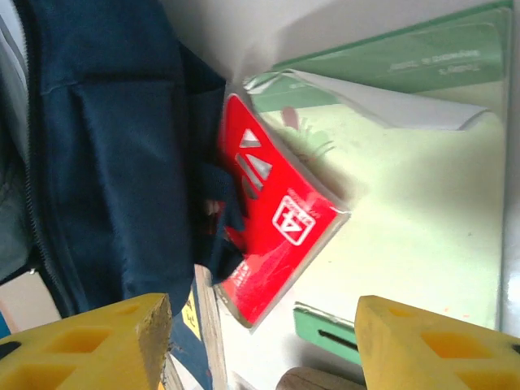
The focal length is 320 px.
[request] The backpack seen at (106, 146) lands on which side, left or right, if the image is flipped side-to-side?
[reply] right
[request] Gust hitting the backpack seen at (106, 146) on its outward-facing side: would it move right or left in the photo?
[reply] right
